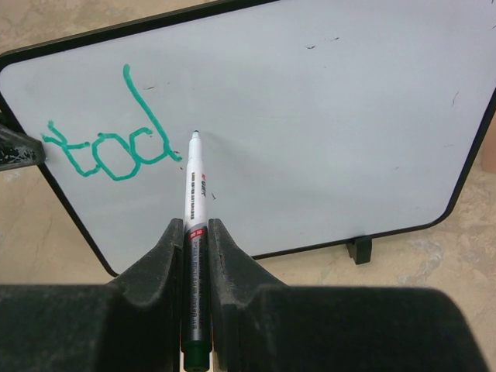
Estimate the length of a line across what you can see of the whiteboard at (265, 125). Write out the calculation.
True size ≈ 28.3 cm
Edge pixels: (46, 151), (490, 100)
Size in the image = √((490 − 46)² + (151 − 100)²) = 447 px
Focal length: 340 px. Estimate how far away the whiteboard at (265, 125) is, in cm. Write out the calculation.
Depth = focal length × true size ÷ size in the image = 340 × 28.3 ÷ 447 = 21.5 cm
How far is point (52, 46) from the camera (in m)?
0.173
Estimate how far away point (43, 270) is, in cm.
34.2
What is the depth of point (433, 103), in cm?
20.9
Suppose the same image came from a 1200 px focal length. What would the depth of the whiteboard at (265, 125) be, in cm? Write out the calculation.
Depth = focal length × true size ÷ size in the image = 1200 × 28.3 ÷ 447 = 76.0 cm
